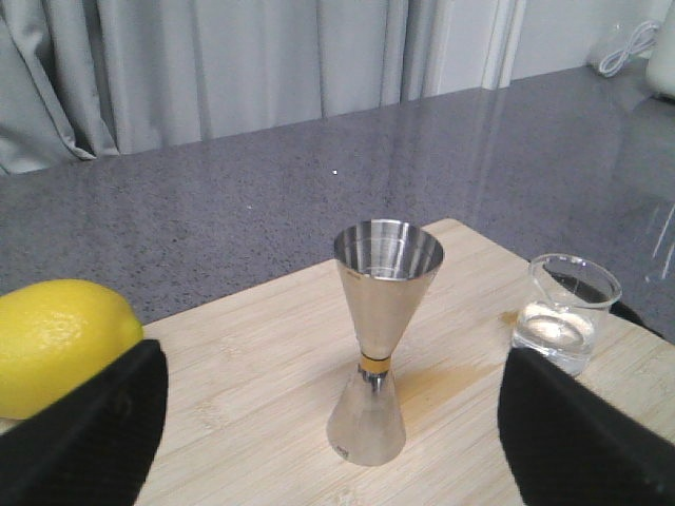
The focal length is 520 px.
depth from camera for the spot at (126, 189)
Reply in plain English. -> The depth of the spot at (126, 189) is 53.6 centimeters.
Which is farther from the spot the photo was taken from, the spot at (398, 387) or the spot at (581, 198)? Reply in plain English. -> Between the spot at (398, 387) and the spot at (581, 198), the more distant from the lens is the spot at (581, 198).
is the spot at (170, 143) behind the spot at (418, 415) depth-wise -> yes
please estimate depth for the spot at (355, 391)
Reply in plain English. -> The estimated depth of the spot at (355, 391) from the camera is 26.1 centimeters.
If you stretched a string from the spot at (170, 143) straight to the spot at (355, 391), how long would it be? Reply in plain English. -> As the crow flies, the spot at (170, 143) to the spot at (355, 391) is 48.7 centimeters.
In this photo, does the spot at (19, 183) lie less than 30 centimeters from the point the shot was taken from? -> no
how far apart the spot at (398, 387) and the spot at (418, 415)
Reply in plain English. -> Measured in 3D, the distance from the spot at (398, 387) to the spot at (418, 415) is 2.2 centimeters.
